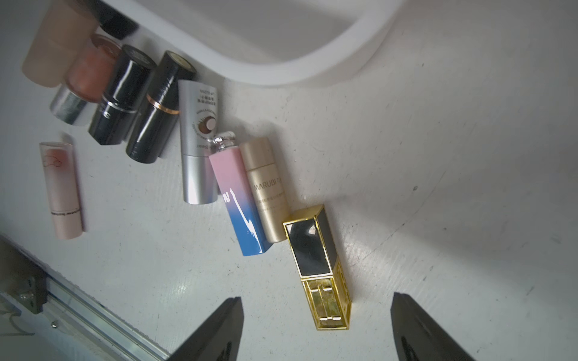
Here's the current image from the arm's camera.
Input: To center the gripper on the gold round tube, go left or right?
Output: left
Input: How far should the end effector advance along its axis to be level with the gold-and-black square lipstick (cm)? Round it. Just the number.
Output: 3
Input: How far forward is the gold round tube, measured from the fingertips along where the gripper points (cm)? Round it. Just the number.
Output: 6
